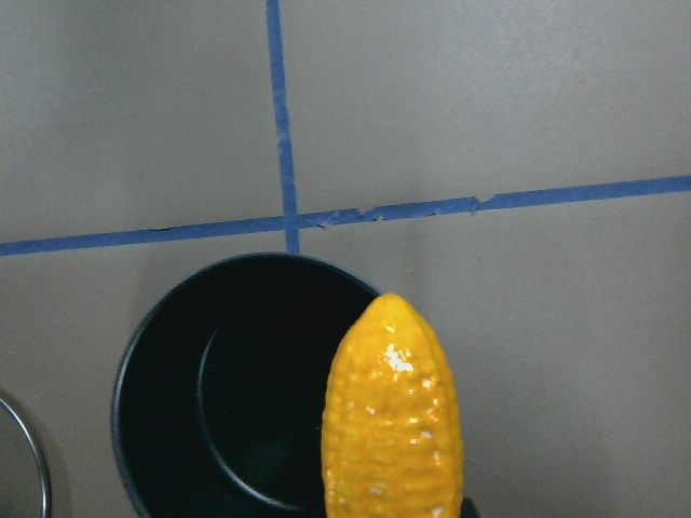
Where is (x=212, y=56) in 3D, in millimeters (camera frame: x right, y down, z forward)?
(-100, -149, 370)

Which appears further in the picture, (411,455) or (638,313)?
(638,313)

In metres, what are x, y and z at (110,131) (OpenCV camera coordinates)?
(-0.178, -0.095, 0.377)

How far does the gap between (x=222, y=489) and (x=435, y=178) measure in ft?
0.825

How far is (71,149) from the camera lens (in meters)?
0.380

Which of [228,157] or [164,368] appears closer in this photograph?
[164,368]

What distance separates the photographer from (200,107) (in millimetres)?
369

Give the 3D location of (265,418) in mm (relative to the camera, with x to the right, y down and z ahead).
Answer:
(-56, 110, 342)

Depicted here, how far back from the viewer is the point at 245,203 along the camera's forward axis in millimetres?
359

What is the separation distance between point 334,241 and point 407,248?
0.168 ft

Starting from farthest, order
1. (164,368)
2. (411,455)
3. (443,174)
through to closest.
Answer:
(443,174)
(164,368)
(411,455)

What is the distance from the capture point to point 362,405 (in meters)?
0.151

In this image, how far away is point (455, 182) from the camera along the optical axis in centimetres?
34.0

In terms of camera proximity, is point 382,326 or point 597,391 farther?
point 597,391

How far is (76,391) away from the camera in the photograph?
36.6 cm

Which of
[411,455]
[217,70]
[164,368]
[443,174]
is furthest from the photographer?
[217,70]

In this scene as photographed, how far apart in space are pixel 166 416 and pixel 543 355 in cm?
24.5

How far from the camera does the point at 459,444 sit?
15.0 centimetres

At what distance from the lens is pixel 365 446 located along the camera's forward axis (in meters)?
0.149

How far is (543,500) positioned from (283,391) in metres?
0.183

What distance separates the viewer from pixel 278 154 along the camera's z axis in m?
0.358

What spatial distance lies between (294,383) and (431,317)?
10.4 cm

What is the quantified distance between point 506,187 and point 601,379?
0.139 m
